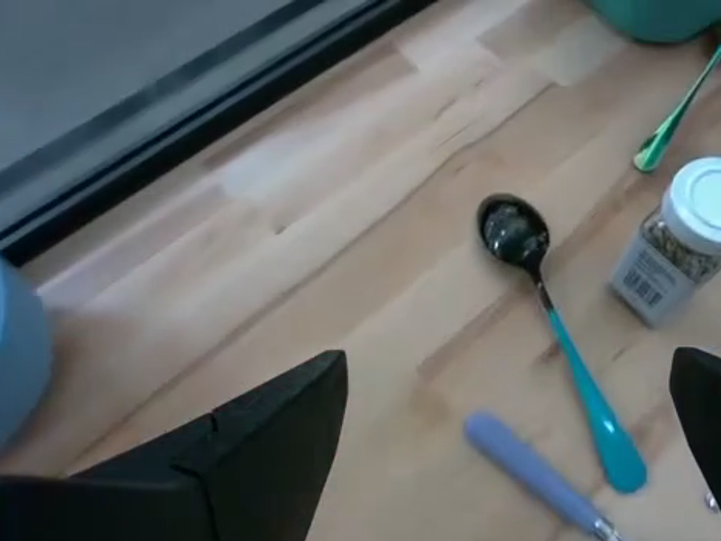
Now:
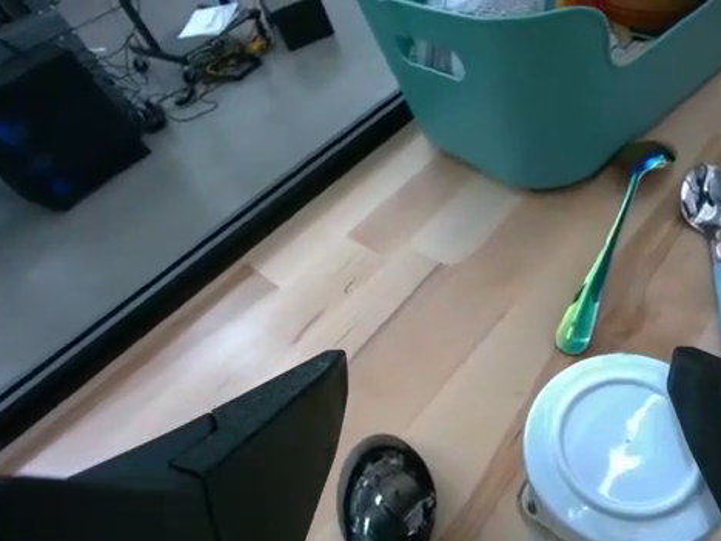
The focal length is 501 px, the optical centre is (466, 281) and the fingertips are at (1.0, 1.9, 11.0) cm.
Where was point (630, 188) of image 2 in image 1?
[714, 59]
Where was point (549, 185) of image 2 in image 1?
[650, 37]
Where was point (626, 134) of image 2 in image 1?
out of view
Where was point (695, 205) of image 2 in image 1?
out of view
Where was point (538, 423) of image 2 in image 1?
[678, 183]
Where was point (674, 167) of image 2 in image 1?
out of view
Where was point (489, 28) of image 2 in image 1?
out of view
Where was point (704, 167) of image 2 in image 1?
out of view
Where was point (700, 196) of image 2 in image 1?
out of view
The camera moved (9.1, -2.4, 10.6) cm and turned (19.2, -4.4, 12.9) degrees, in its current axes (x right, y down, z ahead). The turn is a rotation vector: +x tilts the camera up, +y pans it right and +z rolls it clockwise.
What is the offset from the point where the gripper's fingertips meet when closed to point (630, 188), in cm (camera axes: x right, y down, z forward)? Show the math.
In image 1: (714, 59)
Lens distortion: small
With the camera's turn undone = (714, 59) rotated by (-19.2, 4.4, -12.9) degrees = (701, 185)
Shift in x = 701 - 630 = 71 px
Pixels from centre = 701 - 466 = 235 px
Depth = (focal length * move right - pixels from centre * move ahead) / shift = (501 * 9.1 - 235 * 10.6) / 71 = (4559.1 - 2491) / 71 = 2068.1 / 71 = 29.1 cm
Right of the camera = (x - centre x) * depth / focal length = (630 - 466) * 29.1 / 501 = 9.5 cm
Down from the camera = (y - centre y) * depth / focal length = (188 - 281) * 29.1 / 501 = -5.4 cm
From the fingertips = (right, down, depth) - fingertips = (9.5, -5.4, 29.1) - (1.0, 1.9, 11.0) = (8.5, -7.3, 18.1) cm
Is that point where the fingertips would close? no
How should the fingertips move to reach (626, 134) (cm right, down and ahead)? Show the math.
In image 1: out of view, so can't triangulate
Depth by eye ≈ 31.1 cm
Right of the camera = (x - centre x) * depth / focal length = (626 - 466) * 31.1 / 501 = 9.9 cm
Down from the camera = (y - centre y) * depth / focal length = (134 - 281) * 31.1 / 501 = -9.1 cm
From the fingertips = (right, down, depth) - fingertips = (9.9, -9.1, 31.1) - (1.0, 1.9, 11.0) = (8.9, -11.0, 20.1) cm
Is that point where the fingertips would close? no
